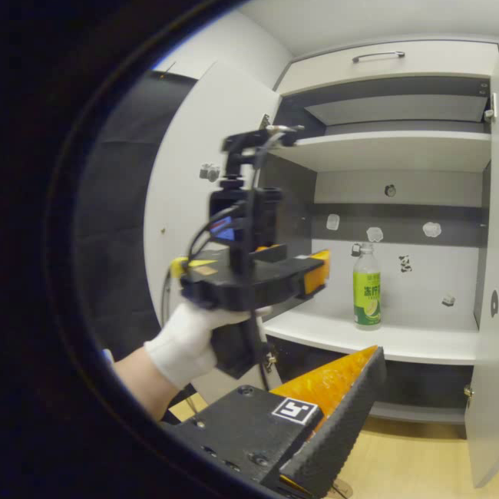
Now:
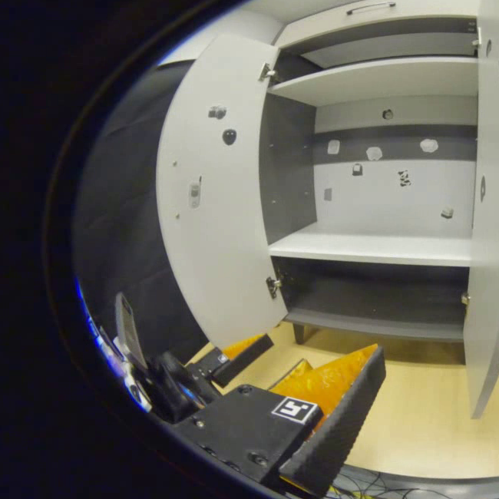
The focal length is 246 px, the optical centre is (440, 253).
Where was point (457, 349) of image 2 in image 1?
[457, 429]
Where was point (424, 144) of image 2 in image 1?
[426, 228]
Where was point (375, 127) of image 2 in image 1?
[377, 205]
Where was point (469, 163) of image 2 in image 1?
[473, 250]
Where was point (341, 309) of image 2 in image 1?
hidden
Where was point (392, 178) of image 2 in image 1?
[393, 263]
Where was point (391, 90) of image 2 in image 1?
[396, 165]
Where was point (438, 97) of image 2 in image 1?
[444, 175]
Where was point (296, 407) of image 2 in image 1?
on the gripper
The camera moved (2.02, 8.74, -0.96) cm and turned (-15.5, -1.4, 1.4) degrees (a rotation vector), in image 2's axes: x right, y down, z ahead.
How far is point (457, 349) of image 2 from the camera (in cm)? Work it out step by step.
Same point in image 1: (457, 429)
Lens distortion: too large to triangulate
Estimated depth ≈ 62.4 cm
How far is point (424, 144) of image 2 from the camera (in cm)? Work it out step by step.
Same point in image 1: (426, 228)
Lens distortion: too large to triangulate
Estimated depth ≈ 59.2 cm
